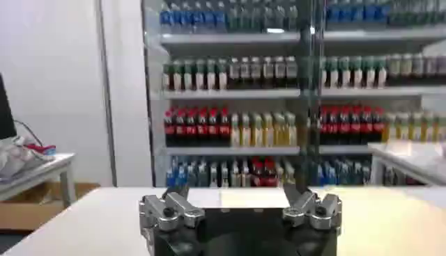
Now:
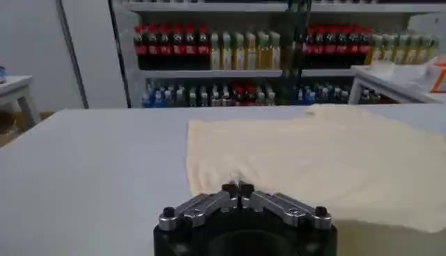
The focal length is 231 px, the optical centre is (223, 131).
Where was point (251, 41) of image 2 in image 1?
[268, 122]
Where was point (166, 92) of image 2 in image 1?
[188, 168]
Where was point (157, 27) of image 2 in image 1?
[184, 111]
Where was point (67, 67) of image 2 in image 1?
[104, 143]
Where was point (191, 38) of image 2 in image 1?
[214, 120]
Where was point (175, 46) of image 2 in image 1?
[199, 127]
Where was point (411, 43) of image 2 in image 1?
[427, 121]
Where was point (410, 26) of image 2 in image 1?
[423, 105]
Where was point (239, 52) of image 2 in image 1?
[257, 131]
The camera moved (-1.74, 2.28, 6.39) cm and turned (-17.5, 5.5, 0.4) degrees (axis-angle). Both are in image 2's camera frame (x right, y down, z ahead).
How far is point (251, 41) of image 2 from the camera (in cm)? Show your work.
Match in image 1: (268, 122)
Lens distortion: small
With the camera's turn undone = (268, 122) rotated by (17.5, -5.5, -0.4) degrees = (247, 49)
Disparity in y = 49 - 41 = 8 px, too small to triangulate
Estimated depth ≈ 133.7 cm
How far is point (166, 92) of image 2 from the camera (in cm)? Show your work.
Match in image 1: (188, 168)
Lens distortion: small
With the camera's turn undone = (188, 168) rotated by (17.5, -5.5, -0.4) degrees = (165, 97)
Disparity in y = 97 - 92 = 5 px, too small to triangulate
Estimated depth ≈ 141.9 cm
